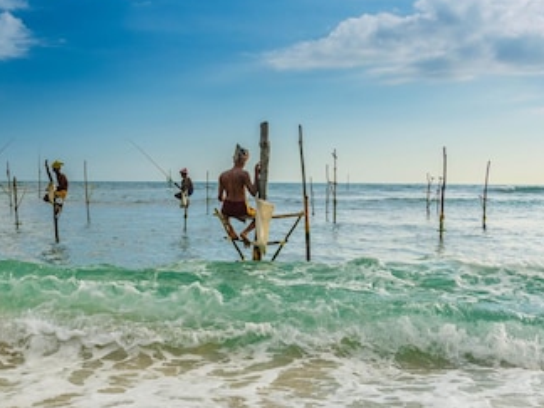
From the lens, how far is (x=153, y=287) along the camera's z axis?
35.5 ft

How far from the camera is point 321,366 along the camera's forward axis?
287 inches

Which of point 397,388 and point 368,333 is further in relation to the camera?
point 368,333

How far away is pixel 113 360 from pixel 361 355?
3019 millimetres

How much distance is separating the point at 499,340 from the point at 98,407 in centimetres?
500

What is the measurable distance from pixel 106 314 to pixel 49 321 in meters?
0.80

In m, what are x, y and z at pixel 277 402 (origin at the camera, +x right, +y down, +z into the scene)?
(0.05, 1.84, 5.90)

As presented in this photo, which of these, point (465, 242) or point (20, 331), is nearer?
point (20, 331)

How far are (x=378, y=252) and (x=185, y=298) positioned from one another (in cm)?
1108

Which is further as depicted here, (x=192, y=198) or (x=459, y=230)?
(x=192, y=198)

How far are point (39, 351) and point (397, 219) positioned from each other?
103 ft

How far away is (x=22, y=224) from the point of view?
30.8m

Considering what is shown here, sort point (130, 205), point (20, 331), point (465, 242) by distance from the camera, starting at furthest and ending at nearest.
point (130, 205) > point (465, 242) > point (20, 331)

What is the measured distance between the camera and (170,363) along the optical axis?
739 centimetres

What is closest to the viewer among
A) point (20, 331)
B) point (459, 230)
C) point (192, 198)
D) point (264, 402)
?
point (264, 402)

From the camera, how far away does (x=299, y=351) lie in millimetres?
7897

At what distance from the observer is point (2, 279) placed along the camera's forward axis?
1078 cm

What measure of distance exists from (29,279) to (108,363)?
4195 millimetres

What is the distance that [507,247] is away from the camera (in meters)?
22.1

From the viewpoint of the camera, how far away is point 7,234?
25.9m

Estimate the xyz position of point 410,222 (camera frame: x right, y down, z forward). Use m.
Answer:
(7.47, 1.00, 34.60)

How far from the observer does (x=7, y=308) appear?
363 inches

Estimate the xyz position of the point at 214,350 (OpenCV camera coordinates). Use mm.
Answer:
(-737, 1842, 7963)
